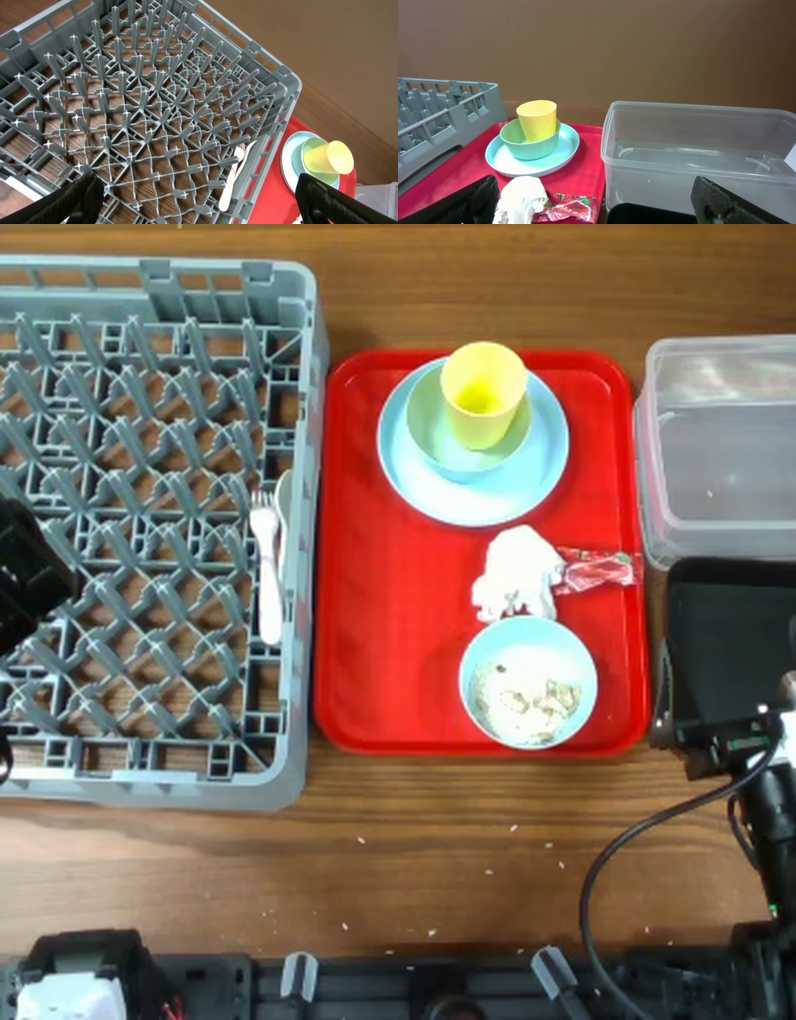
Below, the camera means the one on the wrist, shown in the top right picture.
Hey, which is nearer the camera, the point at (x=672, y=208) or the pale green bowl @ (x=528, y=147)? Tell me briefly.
Should be the point at (x=672, y=208).
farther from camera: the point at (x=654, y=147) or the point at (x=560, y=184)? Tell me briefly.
The point at (x=654, y=147), by depth.
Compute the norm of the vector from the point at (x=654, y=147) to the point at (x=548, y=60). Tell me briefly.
Looks like 39.8 centimetres.
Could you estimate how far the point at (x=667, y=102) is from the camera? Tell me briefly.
About 59.7 centimetres.
